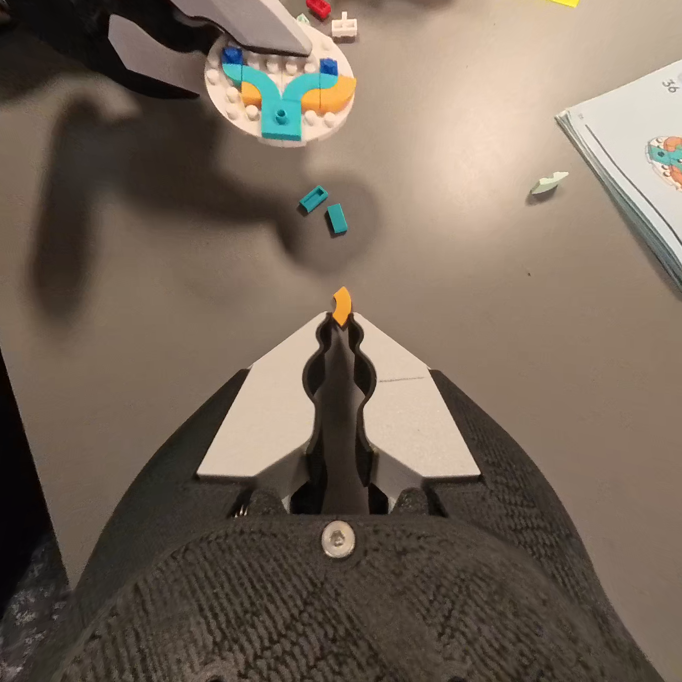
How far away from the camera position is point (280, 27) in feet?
0.38

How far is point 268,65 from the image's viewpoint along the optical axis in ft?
0.40

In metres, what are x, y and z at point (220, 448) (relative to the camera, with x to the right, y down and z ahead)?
(-0.030, 0.026, 0.071)

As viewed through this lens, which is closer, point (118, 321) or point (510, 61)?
point (118, 321)

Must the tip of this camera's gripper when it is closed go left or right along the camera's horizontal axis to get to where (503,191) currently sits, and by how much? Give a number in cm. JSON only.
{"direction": "right", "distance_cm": 9.5}

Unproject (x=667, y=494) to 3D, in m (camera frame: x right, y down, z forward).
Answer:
(0.154, 0.072, 0.135)

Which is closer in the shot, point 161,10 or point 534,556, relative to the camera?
point 534,556

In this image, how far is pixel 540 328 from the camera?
0.496 ft

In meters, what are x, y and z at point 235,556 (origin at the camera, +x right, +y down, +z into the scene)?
(-0.018, 0.036, 0.048)

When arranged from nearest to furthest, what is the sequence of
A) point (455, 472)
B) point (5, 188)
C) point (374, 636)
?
point (374, 636)
point (455, 472)
point (5, 188)

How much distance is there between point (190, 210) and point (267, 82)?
0.09 m

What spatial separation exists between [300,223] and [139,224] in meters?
0.10

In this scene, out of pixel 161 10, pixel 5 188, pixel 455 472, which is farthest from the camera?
pixel 5 188

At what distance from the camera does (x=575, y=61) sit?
17.9 centimetres

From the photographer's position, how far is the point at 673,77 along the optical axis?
6.78 inches

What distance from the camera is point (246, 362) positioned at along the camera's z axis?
0.505ft

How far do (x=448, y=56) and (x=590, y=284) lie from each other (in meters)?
0.17

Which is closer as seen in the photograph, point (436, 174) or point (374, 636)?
point (374, 636)

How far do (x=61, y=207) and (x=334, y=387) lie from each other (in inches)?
7.83

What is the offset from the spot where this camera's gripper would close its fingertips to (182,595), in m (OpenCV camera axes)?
(-0.024, 0.053, -0.109)

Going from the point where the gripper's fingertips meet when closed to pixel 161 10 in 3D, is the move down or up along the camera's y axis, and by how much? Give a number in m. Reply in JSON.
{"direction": "up", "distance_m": 0.139}

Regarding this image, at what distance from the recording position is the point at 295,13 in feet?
0.64

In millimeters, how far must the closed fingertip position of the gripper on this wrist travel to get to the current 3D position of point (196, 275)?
87

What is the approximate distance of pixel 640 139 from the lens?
6.48 inches

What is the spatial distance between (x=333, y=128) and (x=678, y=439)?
0.716 feet

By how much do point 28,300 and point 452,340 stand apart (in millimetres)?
240

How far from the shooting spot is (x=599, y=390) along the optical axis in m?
0.14
